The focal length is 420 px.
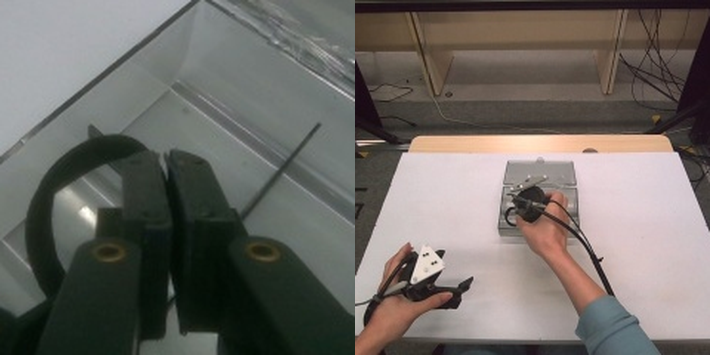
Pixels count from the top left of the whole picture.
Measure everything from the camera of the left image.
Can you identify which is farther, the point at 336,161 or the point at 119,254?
the point at 336,161

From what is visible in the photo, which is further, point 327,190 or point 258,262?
point 327,190

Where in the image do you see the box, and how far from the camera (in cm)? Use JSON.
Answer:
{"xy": [8, 161], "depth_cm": 11.4}

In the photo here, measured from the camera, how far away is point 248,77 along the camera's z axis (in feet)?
0.547

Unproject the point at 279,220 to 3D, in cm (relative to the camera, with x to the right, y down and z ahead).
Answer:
(3.8, 1.6, 16.6)

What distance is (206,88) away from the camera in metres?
0.183

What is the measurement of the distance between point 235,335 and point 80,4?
18.5 cm

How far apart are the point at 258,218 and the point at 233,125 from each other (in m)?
0.042

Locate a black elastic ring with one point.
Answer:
[44, 206]

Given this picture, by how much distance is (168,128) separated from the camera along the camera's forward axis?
17.7cm

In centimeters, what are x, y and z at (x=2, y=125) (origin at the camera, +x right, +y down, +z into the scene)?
(-7.5, -2.2, 16.9)

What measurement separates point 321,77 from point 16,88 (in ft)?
0.410

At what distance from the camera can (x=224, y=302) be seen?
0.246 ft

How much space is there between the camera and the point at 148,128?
175 mm

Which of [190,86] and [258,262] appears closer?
[258,262]

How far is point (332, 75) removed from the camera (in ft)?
0.474

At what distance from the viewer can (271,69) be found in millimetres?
156

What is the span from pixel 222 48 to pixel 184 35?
0.64 inches

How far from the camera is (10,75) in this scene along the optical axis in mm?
180
